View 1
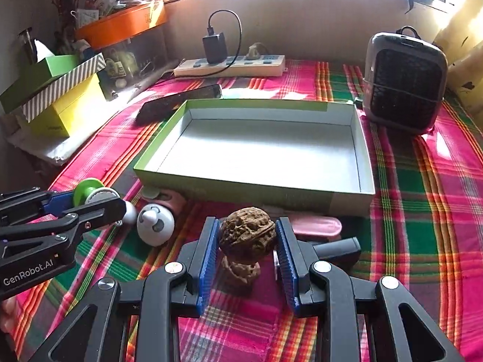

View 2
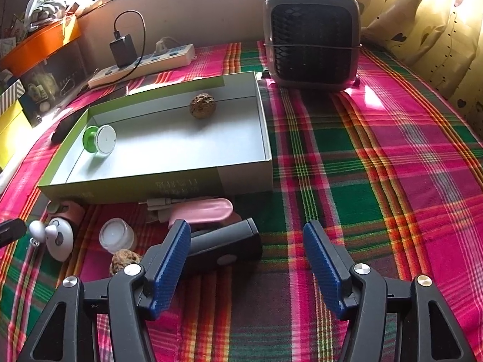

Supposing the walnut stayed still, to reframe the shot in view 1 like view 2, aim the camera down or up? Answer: Down
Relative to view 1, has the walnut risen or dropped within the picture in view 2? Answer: Risen
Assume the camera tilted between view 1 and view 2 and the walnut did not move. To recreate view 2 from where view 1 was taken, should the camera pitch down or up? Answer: Down
